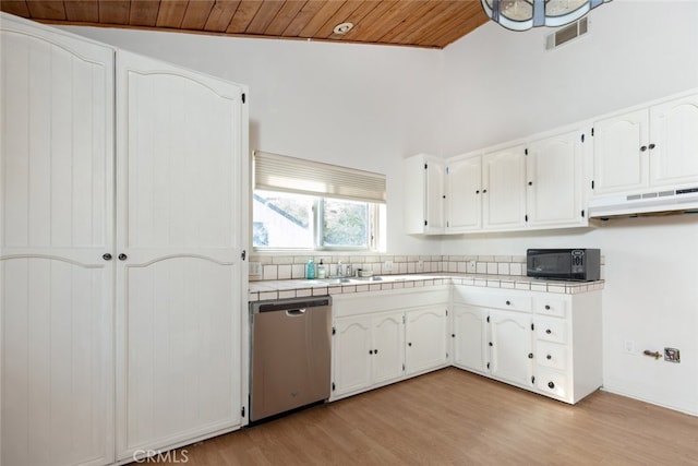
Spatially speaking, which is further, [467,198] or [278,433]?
[467,198]

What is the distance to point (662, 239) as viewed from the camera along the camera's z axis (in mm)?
2646

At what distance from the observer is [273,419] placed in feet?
7.75

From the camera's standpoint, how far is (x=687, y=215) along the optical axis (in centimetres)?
255

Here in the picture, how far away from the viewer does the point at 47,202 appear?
1675 mm

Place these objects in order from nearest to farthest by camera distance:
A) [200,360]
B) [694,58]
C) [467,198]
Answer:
[200,360]
[694,58]
[467,198]

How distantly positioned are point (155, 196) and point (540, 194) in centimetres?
305

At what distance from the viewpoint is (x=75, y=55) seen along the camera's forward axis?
1737mm

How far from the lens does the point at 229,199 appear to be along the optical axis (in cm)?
221

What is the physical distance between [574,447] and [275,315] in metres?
1.96

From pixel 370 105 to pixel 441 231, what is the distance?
5.22 ft

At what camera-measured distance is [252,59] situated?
2973 millimetres

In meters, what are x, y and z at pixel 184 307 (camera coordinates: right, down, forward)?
(-0.96, 0.43, 2.04)

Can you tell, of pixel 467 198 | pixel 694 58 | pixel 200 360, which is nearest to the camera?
pixel 200 360

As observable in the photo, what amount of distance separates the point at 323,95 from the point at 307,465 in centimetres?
297

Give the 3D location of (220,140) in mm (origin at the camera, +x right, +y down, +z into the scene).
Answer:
(-801, -579, 2186)

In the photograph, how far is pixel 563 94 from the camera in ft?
10.8

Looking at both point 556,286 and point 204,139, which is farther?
point 556,286

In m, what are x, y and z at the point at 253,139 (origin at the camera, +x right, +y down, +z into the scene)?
(-0.80, -0.78, 2.93)

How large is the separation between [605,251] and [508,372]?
51.5 inches

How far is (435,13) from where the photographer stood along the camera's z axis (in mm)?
3373

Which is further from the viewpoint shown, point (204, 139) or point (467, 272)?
point (467, 272)

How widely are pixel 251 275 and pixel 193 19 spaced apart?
6.43 feet
